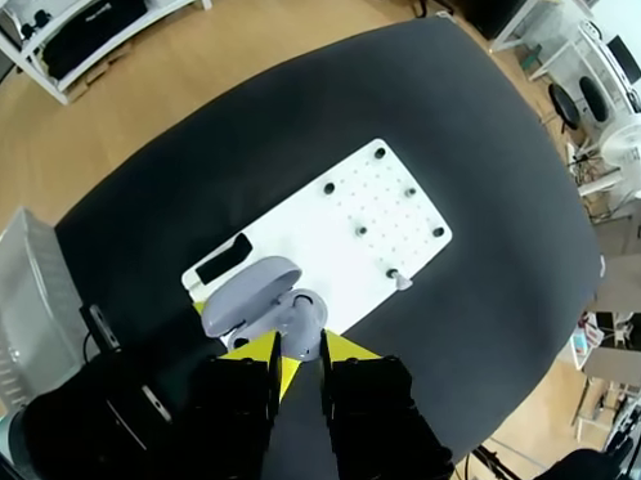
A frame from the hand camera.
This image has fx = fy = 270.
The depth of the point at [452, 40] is 38.2 centimetres.
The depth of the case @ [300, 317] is 10.6 centimetres.
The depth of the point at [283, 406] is 27.9 centimetres.
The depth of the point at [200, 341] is 28.1 centimetres.
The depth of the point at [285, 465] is 26.6 centimetres.
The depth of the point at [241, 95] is 32.4 centimetres.
